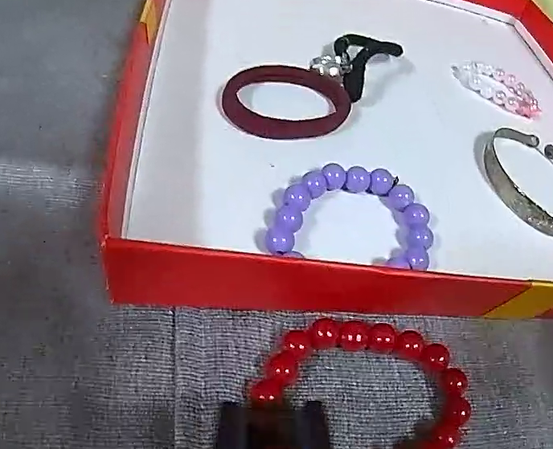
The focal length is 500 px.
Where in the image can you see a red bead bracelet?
(392, 373)

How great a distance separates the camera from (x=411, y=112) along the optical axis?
225 millimetres

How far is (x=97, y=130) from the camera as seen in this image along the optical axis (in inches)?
7.44

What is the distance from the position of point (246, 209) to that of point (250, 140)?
0.115 feet

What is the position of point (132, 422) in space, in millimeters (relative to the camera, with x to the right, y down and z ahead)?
(-39, 53, 121)

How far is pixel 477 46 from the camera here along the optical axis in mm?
296

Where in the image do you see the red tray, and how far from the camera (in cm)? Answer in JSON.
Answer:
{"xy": [345, 290], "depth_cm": 14.1}

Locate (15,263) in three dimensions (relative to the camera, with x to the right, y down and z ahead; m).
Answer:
(-0.084, 0.011, 0.144)

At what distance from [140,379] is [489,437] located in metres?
0.11

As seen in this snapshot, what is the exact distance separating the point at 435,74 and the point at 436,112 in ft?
0.12

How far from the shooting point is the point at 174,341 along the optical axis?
139 millimetres

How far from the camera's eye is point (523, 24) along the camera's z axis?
33.4cm

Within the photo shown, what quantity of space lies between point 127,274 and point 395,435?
90mm

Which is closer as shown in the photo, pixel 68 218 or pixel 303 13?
pixel 68 218

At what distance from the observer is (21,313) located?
0.440ft

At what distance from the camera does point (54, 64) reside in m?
0.21

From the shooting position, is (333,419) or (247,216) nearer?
(333,419)

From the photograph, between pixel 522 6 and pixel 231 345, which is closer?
pixel 231 345

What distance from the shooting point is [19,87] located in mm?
197
